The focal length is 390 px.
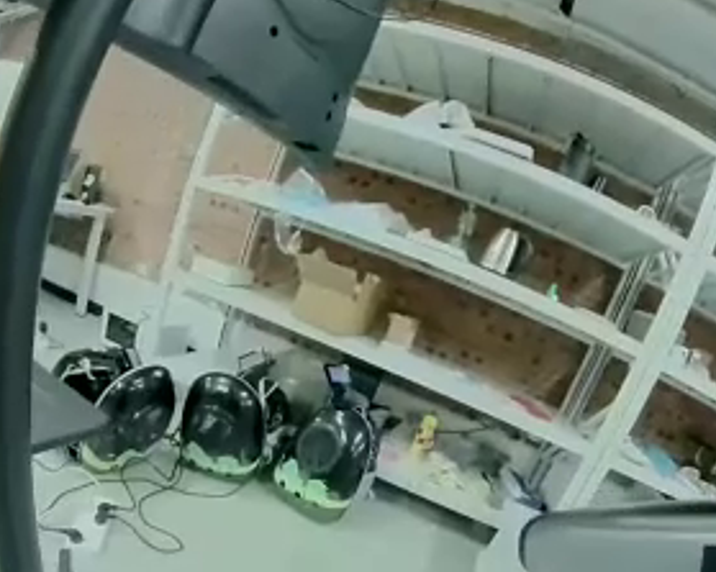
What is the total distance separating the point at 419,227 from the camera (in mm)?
2136

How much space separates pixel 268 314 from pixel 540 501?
1418 millimetres

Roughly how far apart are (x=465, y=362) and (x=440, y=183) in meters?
0.958

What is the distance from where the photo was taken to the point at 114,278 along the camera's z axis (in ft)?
8.888

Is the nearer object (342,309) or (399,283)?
(342,309)

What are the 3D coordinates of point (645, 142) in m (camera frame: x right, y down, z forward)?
(1.159, -0.692, 1.434)

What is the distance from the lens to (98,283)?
9.002 ft

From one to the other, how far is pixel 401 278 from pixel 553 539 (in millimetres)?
2060

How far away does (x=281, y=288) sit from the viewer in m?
2.369

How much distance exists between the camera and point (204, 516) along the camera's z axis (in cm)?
106.0

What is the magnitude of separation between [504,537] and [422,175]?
175.8 cm

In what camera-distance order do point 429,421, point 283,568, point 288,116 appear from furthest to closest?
point 429,421
point 283,568
point 288,116

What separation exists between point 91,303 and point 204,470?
2.095 metres

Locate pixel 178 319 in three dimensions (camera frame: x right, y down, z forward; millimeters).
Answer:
(-1086, 159, 2331)

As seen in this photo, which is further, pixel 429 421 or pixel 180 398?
pixel 429 421

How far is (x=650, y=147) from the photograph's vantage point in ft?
4.756

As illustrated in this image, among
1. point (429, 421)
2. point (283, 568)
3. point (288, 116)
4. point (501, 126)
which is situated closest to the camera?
point (288, 116)

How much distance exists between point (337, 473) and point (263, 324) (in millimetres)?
1285

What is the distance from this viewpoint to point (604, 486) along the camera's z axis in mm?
1647

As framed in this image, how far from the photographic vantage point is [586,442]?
1216mm

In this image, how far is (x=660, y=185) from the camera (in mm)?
1689

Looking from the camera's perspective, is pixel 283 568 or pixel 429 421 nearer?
pixel 283 568

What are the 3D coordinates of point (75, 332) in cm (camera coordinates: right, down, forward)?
(-175.5, 17.9, 223.4)
